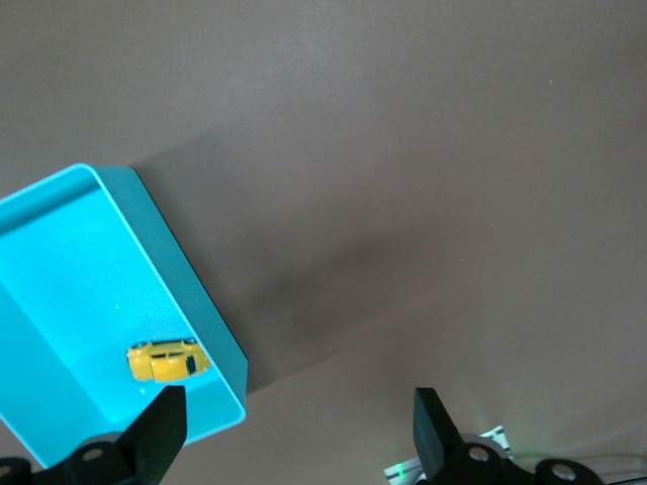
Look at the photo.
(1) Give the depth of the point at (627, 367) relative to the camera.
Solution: ~57.8 cm.
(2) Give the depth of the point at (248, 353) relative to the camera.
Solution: ~53.2 cm.
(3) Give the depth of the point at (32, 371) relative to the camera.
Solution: ~47.2 cm.
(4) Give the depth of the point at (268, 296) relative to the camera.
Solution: ~51.1 cm.
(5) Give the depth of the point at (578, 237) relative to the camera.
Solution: ~51.4 cm.
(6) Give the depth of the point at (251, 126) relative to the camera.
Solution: ~44.9 cm.
